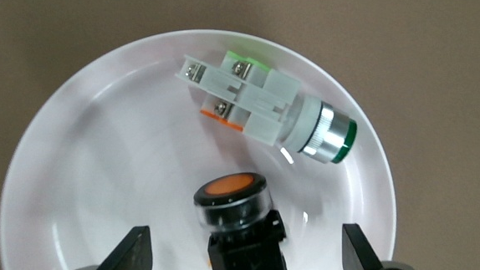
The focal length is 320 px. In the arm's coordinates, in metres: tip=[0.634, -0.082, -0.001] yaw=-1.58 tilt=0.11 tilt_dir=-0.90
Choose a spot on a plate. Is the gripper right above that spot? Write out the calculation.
Plate: at (74, 160)
Going straight down, the gripper lands at: (246, 230)
Gap right in the picture: about -0.084 m
Gap up in the picture: about 0.037 m
Picture right, in the arm's axes = (cos(yaw), sin(yaw)) = (cos(-1.58), sin(-1.58)) = (-0.009, -1.000)
Picture up, in the arm's axes = (-sin(yaw), cos(yaw)) = (1.000, -0.009)
Move = gap right * picture right + gap up * picture up = -0.084 * (-0.009, -1.000) + 0.037 * (1.000, -0.009) = (0.038, 0.084) m
New position = tip + move = (0.634, -0.082) + (0.038, 0.084) = (0.672, 0.002) m
Distance to move = sqrt(0.038^2 + 0.084^2) = 0.092 m
Lined up (within 0.02 m)? 0.092 >= 0.02, so no
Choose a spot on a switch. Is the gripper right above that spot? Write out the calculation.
Switch: at (236, 204)
Going straight down, the gripper lands at: (246, 230)
Gap right in the picture: about -0.004 m
Gap up in the picture: about 0.021 m
Picture right, in the arm's axes = (cos(yaw), sin(yaw)) = (cos(-1.58), sin(-1.58)) = (-0.009, -1.000)
Picture up, in the arm's axes = (-sin(yaw), cos(yaw)) = (1.000, -0.009)
Move = gap right * picture right + gap up * picture up = -0.004 * (-0.009, -1.000) + 0.021 * (1.000, -0.009) = (0.021, 0.004) m
New position = tip + move = (0.634, -0.082) + (0.021, 0.004) = (0.655, -0.078) m
Distance to move = sqrt(0.021^2 + 0.004^2) = 0.021 m
Lined up (within 0.02 m)? 0.021 >= 0.02, so no
